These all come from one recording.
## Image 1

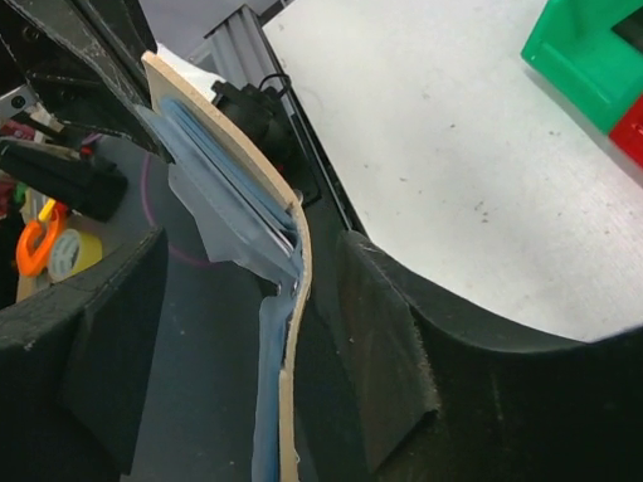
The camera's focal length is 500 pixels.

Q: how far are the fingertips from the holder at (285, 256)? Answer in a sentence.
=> The distance from the fingertips to the holder at (285, 256) is 1.9 centimeters.
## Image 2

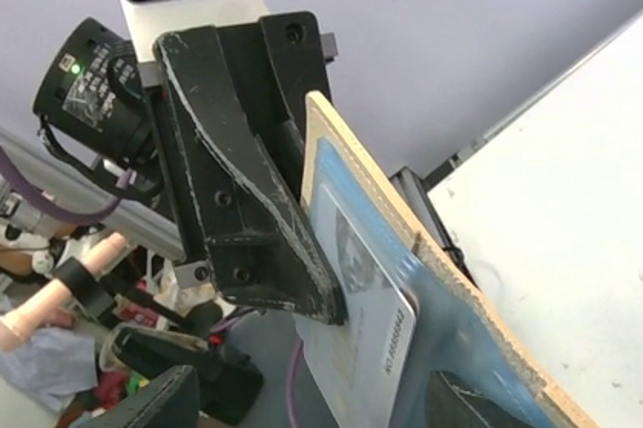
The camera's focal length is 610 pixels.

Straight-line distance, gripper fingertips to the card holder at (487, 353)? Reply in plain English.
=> Straight-line range from the fingertips to the card holder at (487, 353): 4.3 centimeters.
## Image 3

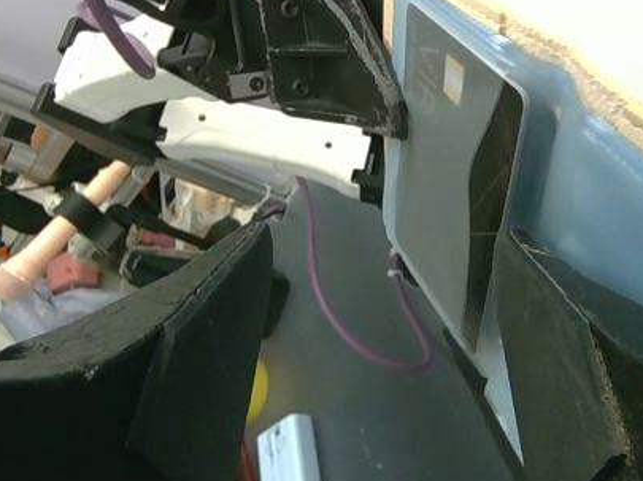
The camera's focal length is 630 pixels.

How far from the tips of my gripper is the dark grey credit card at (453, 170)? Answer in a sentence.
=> Right now, the dark grey credit card at (453, 170) is 3.0 centimeters from the gripper tips.
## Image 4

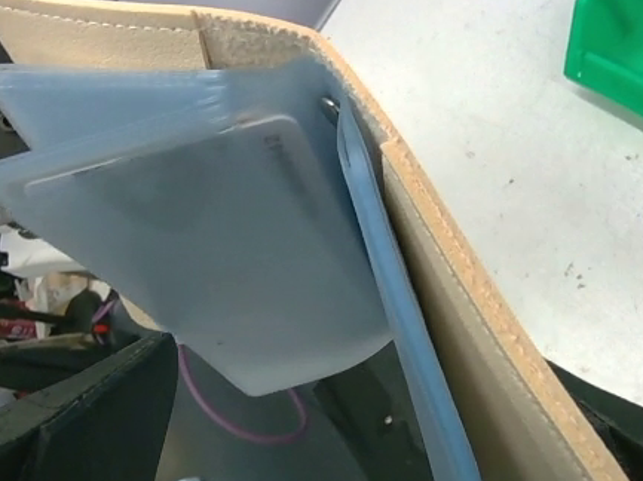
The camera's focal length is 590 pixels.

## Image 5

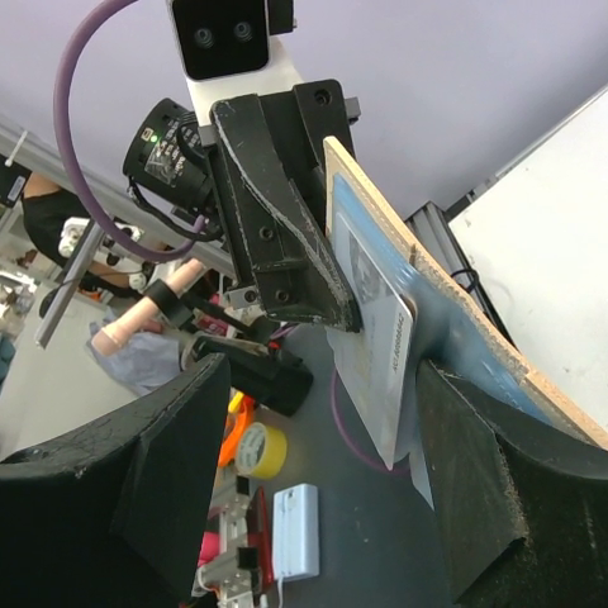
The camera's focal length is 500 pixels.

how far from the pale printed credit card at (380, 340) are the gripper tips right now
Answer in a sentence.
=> Measured at the fingertips, my distance to the pale printed credit card at (380, 340) is 2.1 centimeters.
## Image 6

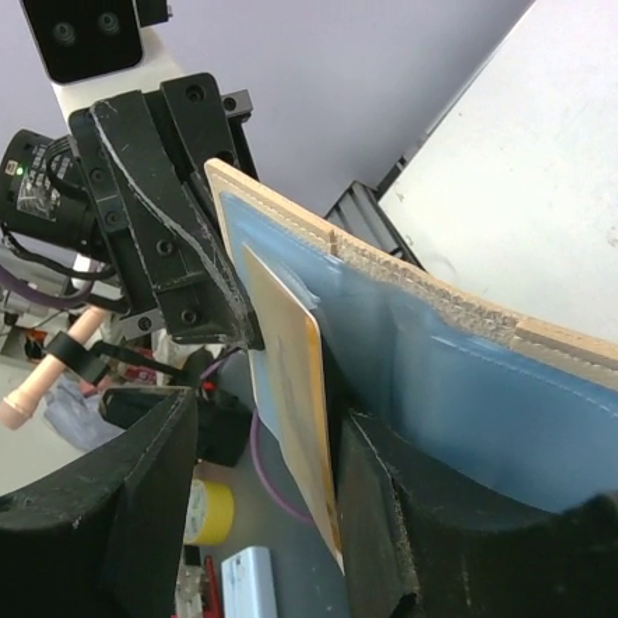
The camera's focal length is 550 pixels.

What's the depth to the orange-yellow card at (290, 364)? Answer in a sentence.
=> The camera is separated from the orange-yellow card at (290, 364) by 15.4 centimeters.
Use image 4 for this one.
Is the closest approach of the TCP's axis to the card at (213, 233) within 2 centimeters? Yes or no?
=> no
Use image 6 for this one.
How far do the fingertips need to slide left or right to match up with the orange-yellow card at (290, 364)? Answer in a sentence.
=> The arm's lateral step to align the jaws with the orange-yellow card at (290, 364) is 0.8 centimeters right.
